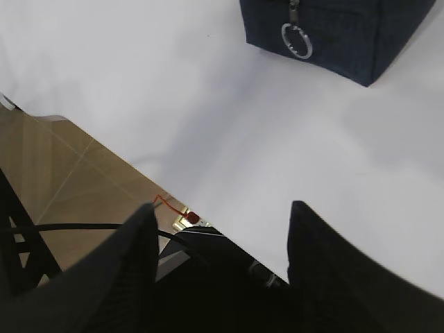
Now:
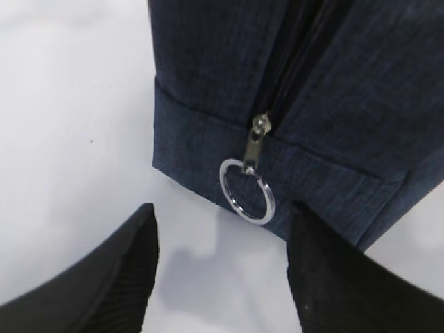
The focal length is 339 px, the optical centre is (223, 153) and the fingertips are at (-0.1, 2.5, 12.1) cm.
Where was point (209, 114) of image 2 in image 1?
[267, 0]
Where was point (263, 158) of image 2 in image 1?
[301, 18]
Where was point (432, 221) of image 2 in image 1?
out of view
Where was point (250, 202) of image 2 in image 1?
[301, 46]
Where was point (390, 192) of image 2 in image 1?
[372, 22]
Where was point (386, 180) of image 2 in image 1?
[366, 15]
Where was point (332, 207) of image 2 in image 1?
[345, 38]
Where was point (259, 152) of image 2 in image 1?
[297, 15]
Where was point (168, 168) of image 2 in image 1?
[255, 40]
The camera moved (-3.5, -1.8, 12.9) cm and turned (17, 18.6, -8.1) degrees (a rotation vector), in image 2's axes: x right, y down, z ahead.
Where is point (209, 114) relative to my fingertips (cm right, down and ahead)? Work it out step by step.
Same point in image 1: (267, 0)
Lens distortion: small
With the camera's turn undone = (267, 0) rotated by (-17, -18.6, 8.1) degrees = (169, 109)
Disparity in x = 169 - 209 = -40 px
Pixels from centre = 169 - 223 = -54 px
Depth = (focal length * move right - pixels from centre * move ahead) / disparity = (339 * (-3.5) - (-54) * 12.9) / (-40) = (-1186.5 - (-696.6)) / (-40) = -489.9 / (-40) = 12.2 cm
Right of the camera = (x - centre x) * depth / focal length = (209 - 223) * 12.2 / 339 = -0.5 cm
Down from the camera = (y - centre y) * depth / focal length = (114 - 153) * 12.2 / 339 = -1.4 cm
Offset = (right, down, depth) - fingertips = (-0.5, -1.4, 12.2) - (-0.1, 2.5, 12.1) = (-0.4, -3.9, 0.1) cm
Is that point where the fingertips would close? no
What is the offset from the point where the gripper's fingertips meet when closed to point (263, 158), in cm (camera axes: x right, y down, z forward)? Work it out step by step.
Same point in image 1: (301, 18)
Lens distortion: small
With the camera's turn undone = (301, 18) rotated by (-17, -18.6, 8.1) degrees = (197, 131)
Disparity in x = 197 - 263 = -66 px
Pixels from centre = 197 - 223 = -26 px
Depth = (focal length * move right - pixels from centre * move ahead) / disparity = (339 * (-3.5) - (-26) * 12.9) / (-66) = (-1186.5 - (-335.4)) / (-66) = -851.1 / (-66) = 12.9 cm
Right of the camera = (x - centre x) * depth / focal length = (263 - 223) * 12.9 / 339 = 1.5 cm
Down from the camera = (y - centre y) * depth / focal length = (158 - 153) * 12.9 / 339 = 0.2 cm
Offset = (right, down, depth) - fingertips = (1.5, 0.2, 12.9) - (-0.1, 2.5, 12.1) = (1.6, -2.3, 0.8) cm
Is that point where the fingertips would close? no
